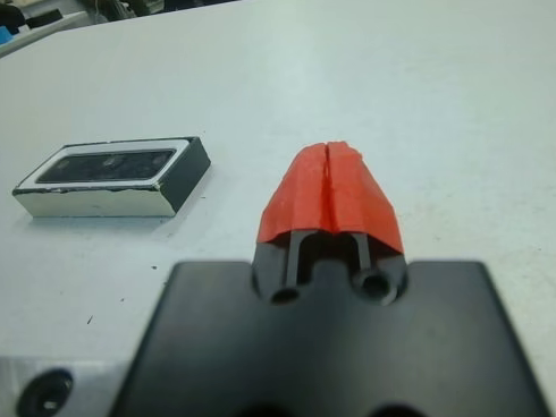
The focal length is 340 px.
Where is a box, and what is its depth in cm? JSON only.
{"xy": [116, 186], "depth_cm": 17.9}
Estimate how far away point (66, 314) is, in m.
0.14
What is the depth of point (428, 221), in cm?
14.8
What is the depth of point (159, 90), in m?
0.35
